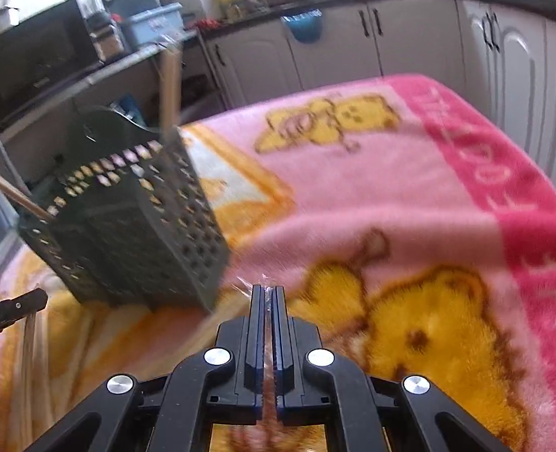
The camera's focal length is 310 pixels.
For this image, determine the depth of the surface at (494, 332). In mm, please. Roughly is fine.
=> 148 millimeters.
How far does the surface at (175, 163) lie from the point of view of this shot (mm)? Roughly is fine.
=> 201 millimeters.
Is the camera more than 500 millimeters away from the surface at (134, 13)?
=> Yes.
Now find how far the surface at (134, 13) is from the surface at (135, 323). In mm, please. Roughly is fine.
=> 1649 millimeters.
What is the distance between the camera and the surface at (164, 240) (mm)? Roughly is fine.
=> 183 millimeters.
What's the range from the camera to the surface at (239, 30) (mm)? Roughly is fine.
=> 1308 millimeters.
